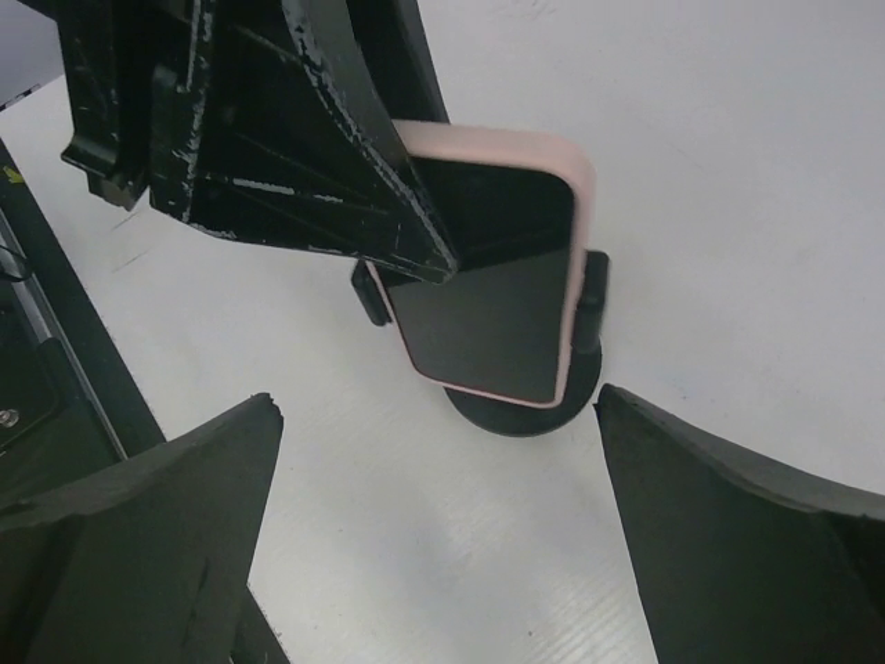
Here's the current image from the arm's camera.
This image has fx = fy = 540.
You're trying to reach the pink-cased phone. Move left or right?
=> In this image, the pink-cased phone sits on the gripper's right.
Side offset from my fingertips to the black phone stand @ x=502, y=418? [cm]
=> I need to move sideways to line up with the black phone stand, and the move is 4.0 cm to the right.
